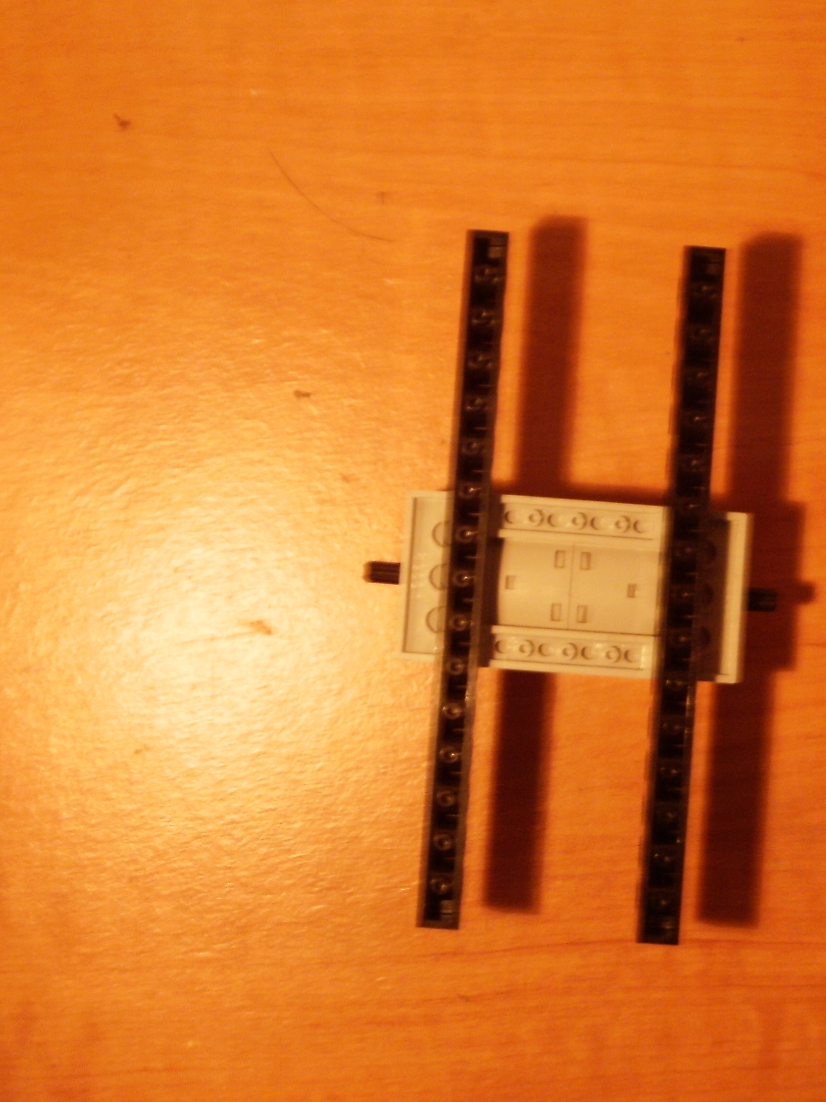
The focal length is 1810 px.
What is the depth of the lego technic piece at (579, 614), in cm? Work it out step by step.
Opposite edges: (499, 232), (455, 929)
Real size ≈ 13.5 cm
Size in the image = √((499 − 455)² + (929 − 232)²) = 698 px
Distance from the camera = focal length × real size ÷ size in the image = 1810 × 13.5 ÷ 698 = 35.0 cm
